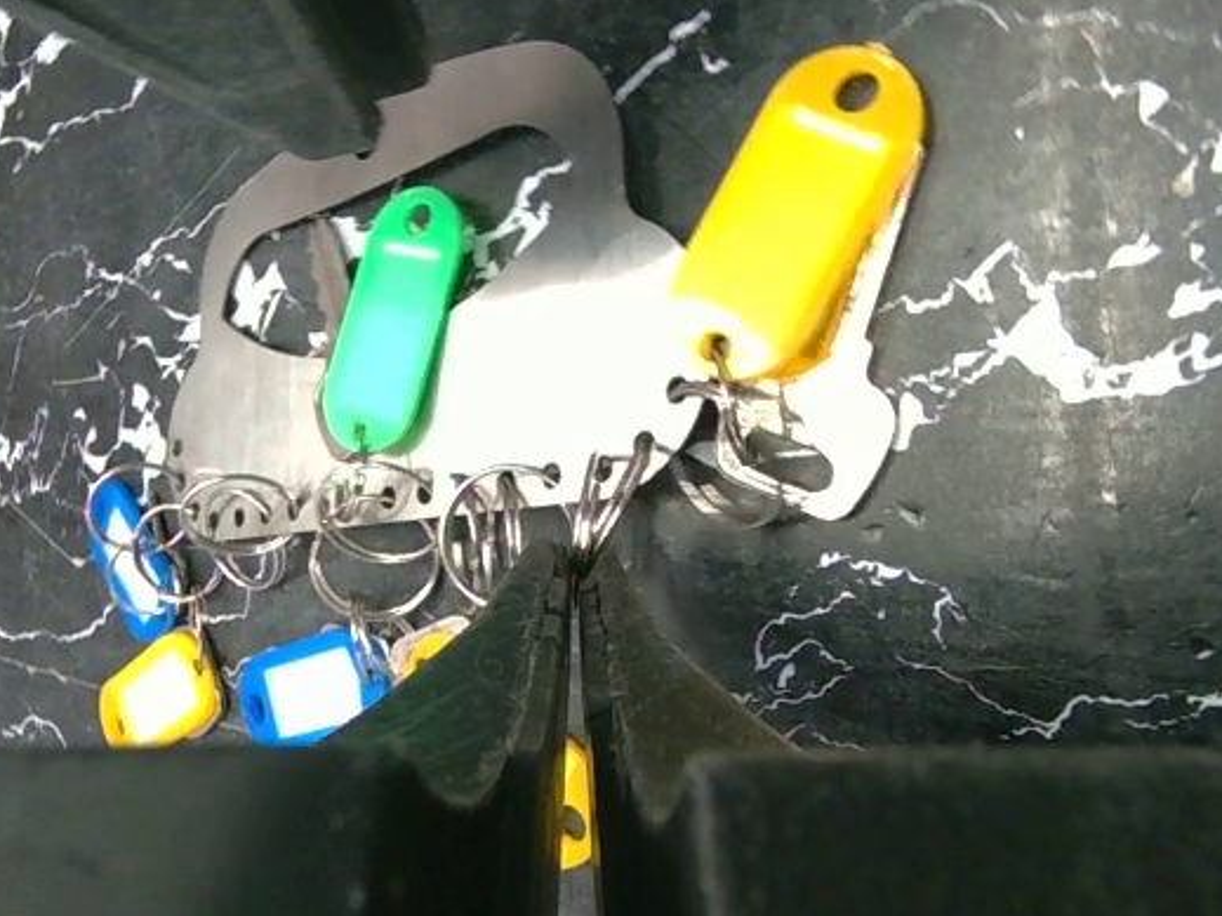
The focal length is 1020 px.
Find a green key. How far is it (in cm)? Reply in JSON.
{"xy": [413, 257], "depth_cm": 18.2}
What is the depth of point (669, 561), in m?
0.16
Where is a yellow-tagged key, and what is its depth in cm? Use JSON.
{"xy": [827, 161], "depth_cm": 13.7}
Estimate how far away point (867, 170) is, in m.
0.13
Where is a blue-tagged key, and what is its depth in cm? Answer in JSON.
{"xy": [121, 540], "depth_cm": 25.0}
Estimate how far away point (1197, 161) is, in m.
0.12
